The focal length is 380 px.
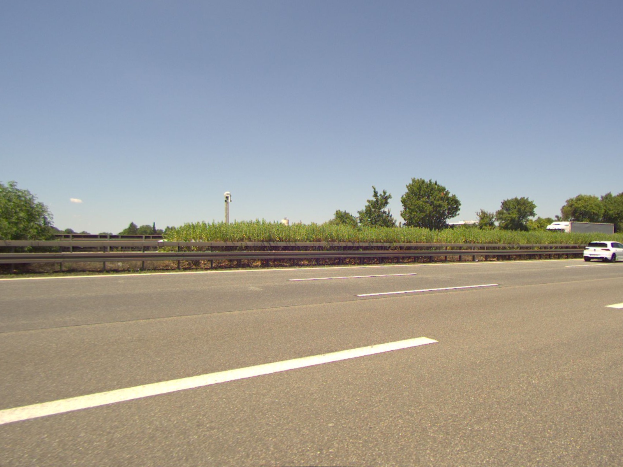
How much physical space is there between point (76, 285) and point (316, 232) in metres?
11.3

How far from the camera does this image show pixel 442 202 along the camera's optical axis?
2096 inches

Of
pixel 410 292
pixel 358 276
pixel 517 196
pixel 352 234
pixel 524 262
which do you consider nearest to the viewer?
pixel 410 292

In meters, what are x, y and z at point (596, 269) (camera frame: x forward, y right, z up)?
(17.65, 13.34, -1.63)

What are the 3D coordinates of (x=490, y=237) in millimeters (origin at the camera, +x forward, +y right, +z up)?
(26537, 12530, -297)

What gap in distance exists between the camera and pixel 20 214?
46.5ft

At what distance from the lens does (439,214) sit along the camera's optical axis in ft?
180

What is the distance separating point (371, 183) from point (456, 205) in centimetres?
1448

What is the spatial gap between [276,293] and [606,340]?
651cm

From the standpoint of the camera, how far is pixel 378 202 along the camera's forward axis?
169 feet

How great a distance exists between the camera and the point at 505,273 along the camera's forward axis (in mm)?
15488

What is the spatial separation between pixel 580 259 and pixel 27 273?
3004cm

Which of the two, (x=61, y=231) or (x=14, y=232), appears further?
(x=61, y=231)

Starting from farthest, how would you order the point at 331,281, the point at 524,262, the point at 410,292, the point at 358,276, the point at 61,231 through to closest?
the point at 524,262
the point at 61,231
the point at 358,276
the point at 331,281
the point at 410,292

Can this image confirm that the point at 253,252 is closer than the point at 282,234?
Yes

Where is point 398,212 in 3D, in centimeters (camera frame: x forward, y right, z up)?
(5653, 1288, 301)

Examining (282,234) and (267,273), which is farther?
(282,234)

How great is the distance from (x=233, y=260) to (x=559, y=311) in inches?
514

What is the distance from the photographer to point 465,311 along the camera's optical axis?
25.1ft

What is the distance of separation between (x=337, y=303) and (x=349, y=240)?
39.0 ft

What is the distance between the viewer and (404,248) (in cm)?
2155

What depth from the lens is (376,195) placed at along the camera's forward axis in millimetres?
50866

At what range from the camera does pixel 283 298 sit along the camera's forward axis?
28.7ft
